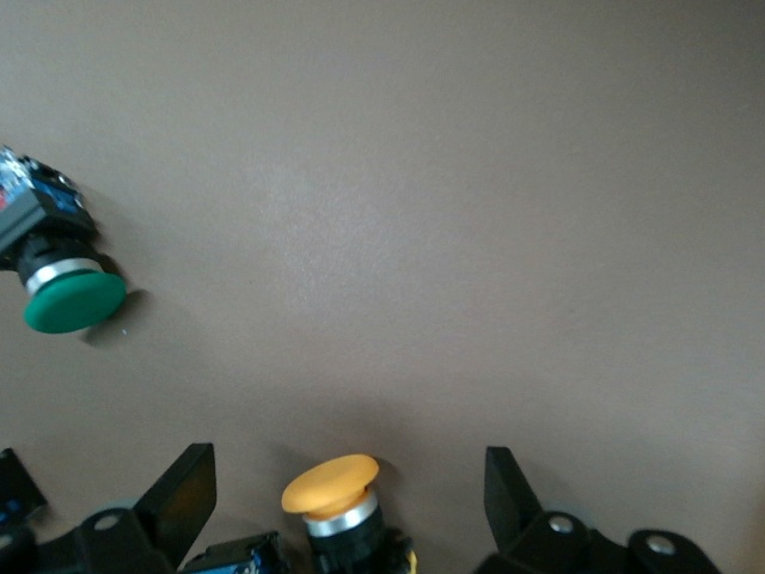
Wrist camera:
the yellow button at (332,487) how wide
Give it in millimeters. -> Somewhere near 19mm.
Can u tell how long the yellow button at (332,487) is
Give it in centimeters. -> Roughly 4cm at its longest.
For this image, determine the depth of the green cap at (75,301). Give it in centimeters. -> Maybe 19cm.
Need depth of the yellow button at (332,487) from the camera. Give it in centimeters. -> 17cm.
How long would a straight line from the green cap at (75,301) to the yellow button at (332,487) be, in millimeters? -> My estimate is 130mm.
